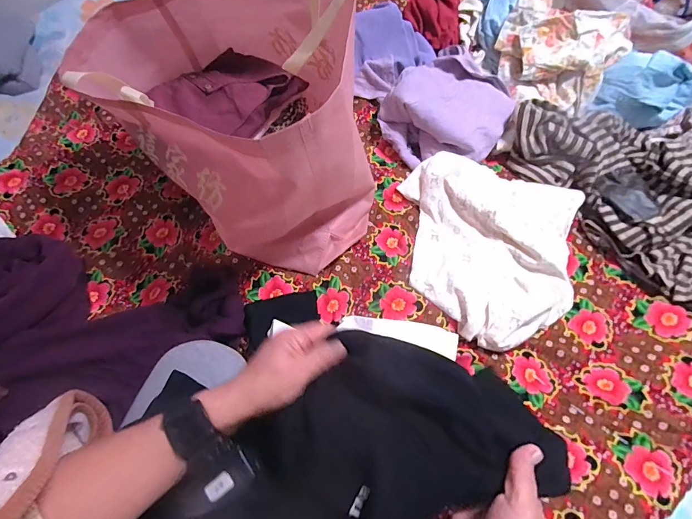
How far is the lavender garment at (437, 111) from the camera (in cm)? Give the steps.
Edge pixels: (379, 106), (515, 106)
Physical span ≈ 27.3 cm
Span in the image = 515 - 379 = 136 px
Focal length ≈ 380 px
Distance = focal length · physical span / span in the image = 380 · 27.3 / 136 = 76.3 cm
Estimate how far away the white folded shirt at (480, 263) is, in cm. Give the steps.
Edge pixels: (485, 165), (486, 350)
Physical span ≈ 31.6 cm
Span in the image = √((486 - 485)² + (350 - 165)²) = 185 px
Distance = focal length · physical span / span in the image = 380 · 31.6 / 185 = 64.9 cm
